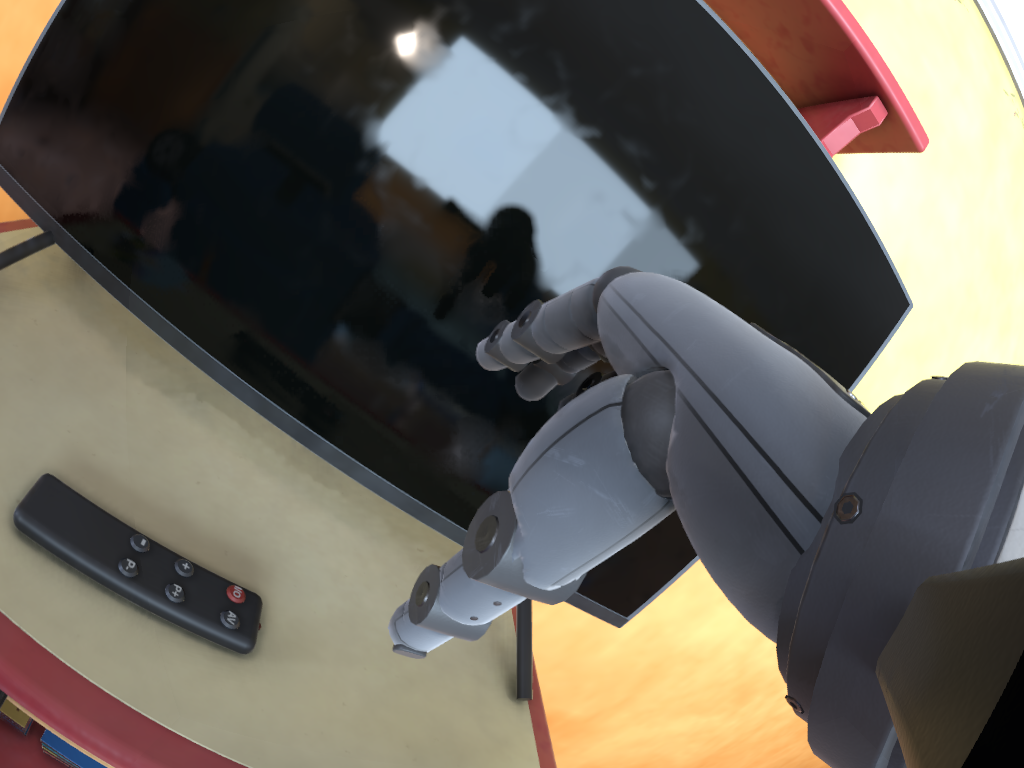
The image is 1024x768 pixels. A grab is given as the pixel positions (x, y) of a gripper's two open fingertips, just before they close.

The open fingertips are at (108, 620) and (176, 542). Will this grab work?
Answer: Yes

